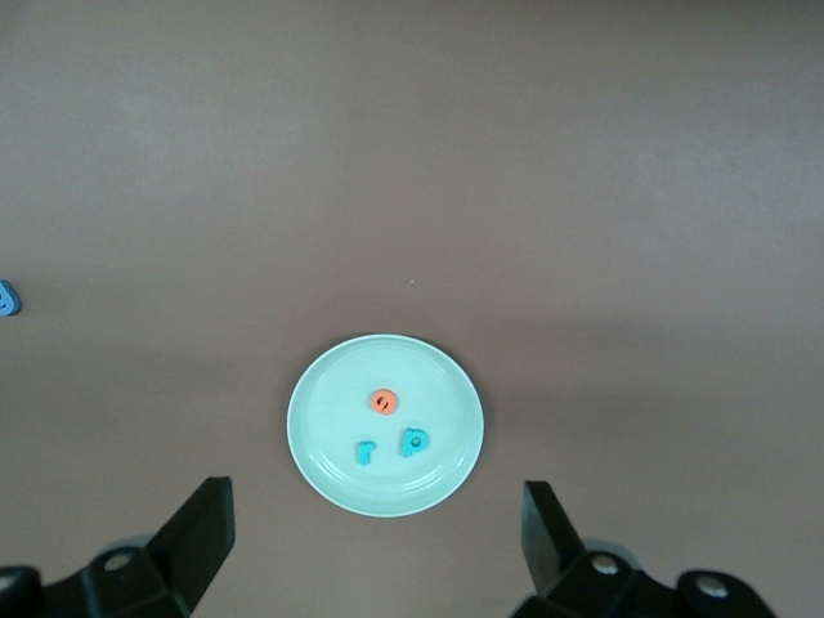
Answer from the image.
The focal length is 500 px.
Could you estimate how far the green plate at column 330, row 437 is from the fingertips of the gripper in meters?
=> Close to 0.374 m.
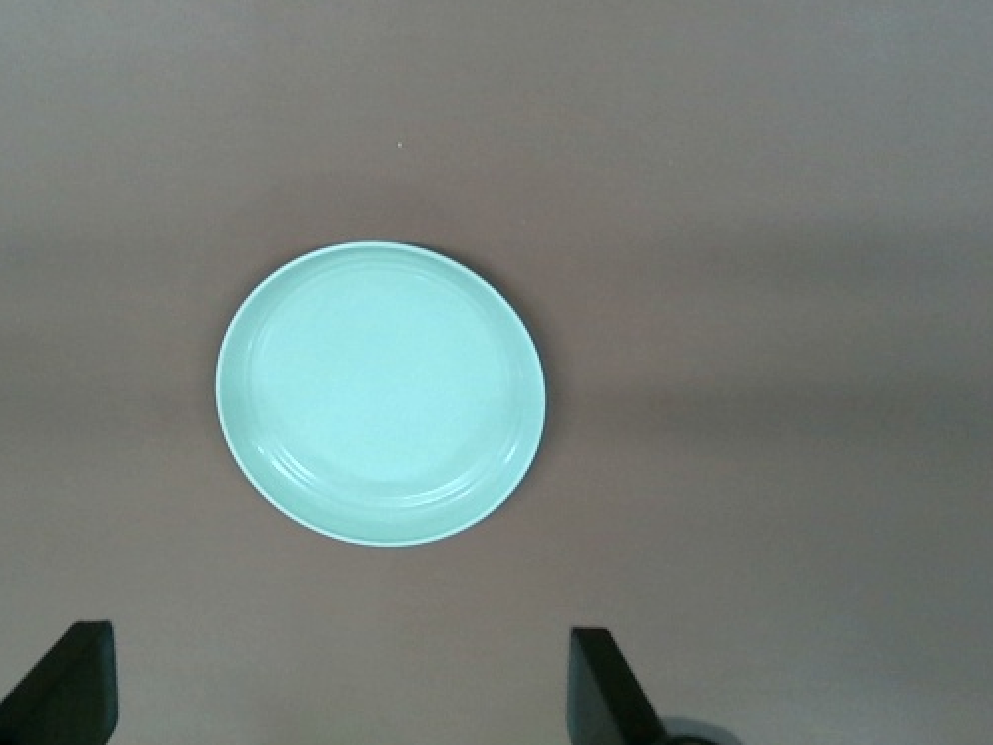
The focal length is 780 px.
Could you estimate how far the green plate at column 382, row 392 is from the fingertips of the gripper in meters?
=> Close to 0.320 m.
